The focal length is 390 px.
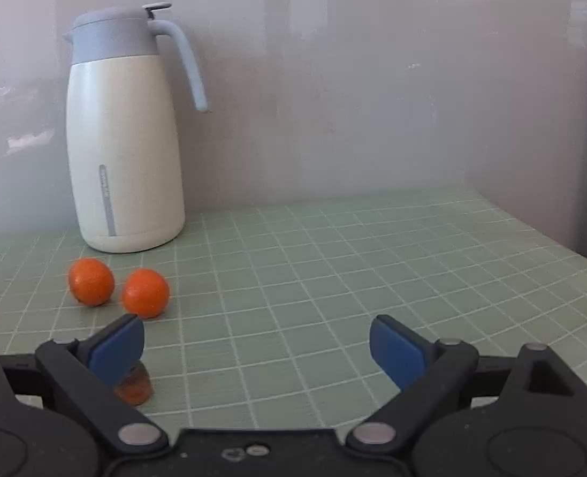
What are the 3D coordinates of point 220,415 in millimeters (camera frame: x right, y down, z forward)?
(-41, 105, 218)

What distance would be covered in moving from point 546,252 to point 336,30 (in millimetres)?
397

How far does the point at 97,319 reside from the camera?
29.8cm

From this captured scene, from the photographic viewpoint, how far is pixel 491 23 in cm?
55.4

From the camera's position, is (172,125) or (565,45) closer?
(172,125)

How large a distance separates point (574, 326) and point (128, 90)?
1.536 feet

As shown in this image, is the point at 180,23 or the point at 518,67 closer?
the point at 180,23

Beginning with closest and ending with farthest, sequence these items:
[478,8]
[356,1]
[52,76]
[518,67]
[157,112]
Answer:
1. [157,112]
2. [52,76]
3. [356,1]
4. [478,8]
5. [518,67]

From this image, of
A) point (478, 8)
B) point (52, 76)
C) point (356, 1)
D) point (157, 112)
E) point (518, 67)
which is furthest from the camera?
point (518, 67)

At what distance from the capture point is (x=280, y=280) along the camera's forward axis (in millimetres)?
364

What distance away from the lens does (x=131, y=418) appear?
59 millimetres

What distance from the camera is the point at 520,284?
0.343m

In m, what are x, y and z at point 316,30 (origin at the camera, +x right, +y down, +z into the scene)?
(0.036, -0.283, 0.492)

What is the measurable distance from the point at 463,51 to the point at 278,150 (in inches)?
13.91

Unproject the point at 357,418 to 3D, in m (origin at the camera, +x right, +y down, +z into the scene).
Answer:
(0.039, 0.105, 0.215)

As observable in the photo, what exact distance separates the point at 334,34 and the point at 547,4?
49.5 cm

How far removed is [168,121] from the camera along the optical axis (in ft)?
1.307

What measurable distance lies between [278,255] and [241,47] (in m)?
0.278

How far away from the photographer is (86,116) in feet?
1.160

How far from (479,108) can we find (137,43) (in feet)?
1.774

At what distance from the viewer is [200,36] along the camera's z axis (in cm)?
45.6

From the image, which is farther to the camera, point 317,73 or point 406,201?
point 406,201

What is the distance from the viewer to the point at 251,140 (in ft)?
1.718
